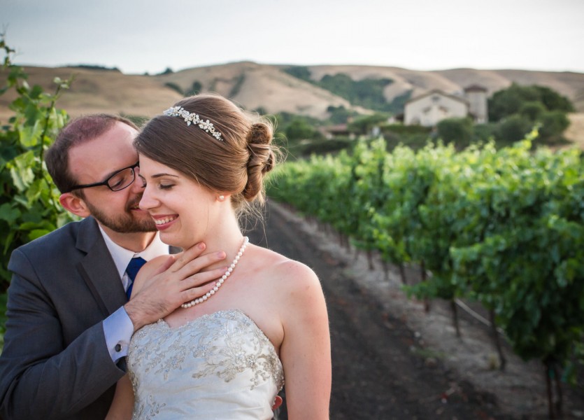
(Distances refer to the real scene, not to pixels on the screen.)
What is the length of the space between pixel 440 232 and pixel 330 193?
8.21m

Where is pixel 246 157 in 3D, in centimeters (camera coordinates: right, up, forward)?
(-19, 22, 190)

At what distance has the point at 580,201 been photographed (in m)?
4.28

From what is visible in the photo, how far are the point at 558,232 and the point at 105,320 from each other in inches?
156

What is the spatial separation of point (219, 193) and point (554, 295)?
13.4ft

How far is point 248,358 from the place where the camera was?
1659 millimetres

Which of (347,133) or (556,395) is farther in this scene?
(347,133)

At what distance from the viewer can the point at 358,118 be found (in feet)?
245

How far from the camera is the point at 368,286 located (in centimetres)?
1056

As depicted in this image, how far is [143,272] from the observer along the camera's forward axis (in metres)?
2.08

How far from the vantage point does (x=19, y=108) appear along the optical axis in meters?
3.27

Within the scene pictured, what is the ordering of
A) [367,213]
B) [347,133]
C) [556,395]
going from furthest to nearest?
[347,133], [367,213], [556,395]

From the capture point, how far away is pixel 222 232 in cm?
192

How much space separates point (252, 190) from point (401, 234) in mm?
6877

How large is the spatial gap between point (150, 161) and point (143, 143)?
0.08 m

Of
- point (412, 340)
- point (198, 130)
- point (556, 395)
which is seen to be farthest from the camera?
point (412, 340)

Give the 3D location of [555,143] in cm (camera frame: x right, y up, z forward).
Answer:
(2363, 592, 4184)

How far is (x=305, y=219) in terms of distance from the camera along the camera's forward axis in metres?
23.9

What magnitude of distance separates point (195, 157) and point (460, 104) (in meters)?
71.3

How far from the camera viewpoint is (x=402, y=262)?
9.83 meters

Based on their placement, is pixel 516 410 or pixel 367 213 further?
pixel 367 213

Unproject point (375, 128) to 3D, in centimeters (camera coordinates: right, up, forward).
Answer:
(1165, 1131, 6481)
